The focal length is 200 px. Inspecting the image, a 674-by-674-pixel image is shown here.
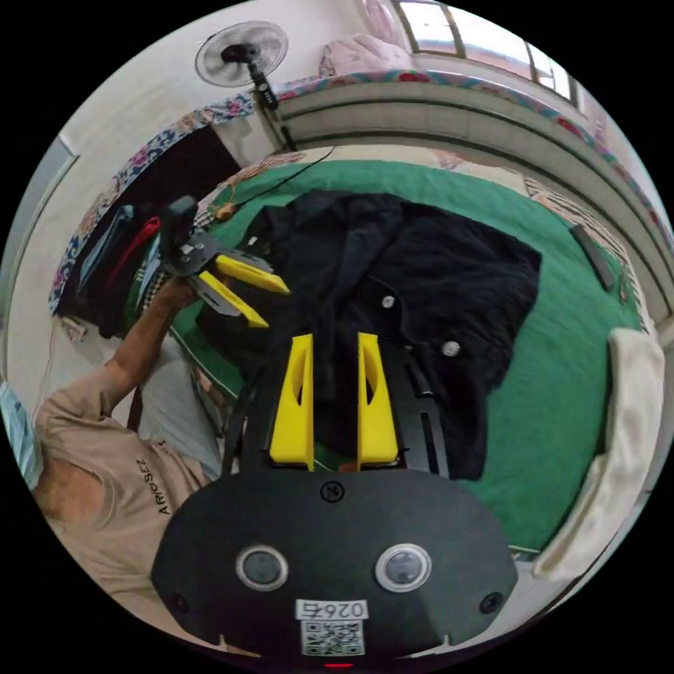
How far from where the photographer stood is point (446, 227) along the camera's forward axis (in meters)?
0.316

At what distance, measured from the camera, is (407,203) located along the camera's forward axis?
35.0 centimetres

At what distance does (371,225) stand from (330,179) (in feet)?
1.019

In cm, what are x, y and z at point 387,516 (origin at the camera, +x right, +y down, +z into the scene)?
(1.3, 4.6, 3.8)

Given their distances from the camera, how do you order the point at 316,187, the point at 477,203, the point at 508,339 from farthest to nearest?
the point at 316,187 > the point at 477,203 > the point at 508,339

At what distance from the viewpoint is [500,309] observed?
239mm

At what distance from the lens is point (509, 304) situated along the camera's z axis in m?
0.232

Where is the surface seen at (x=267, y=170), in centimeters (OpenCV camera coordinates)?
(-32.0, -76.9, 66.0)

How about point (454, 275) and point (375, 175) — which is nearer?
point (454, 275)

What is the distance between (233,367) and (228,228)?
0.527m

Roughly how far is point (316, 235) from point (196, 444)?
0.578 metres

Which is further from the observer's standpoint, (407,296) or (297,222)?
(297,222)

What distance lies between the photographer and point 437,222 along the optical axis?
327 mm

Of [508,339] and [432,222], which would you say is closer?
[508,339]

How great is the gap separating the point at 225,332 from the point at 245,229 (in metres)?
0.372

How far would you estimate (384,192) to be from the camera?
1.321 feet

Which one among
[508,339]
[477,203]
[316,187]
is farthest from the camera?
[316,187]

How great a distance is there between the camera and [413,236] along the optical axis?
1.083ft

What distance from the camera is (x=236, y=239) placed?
51.5 cm

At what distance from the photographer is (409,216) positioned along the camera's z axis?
13.77 inches

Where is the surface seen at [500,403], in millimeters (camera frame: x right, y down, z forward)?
(232, 88, 216)

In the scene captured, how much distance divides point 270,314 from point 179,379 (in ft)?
0.992

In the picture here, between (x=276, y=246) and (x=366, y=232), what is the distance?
0.674 ft
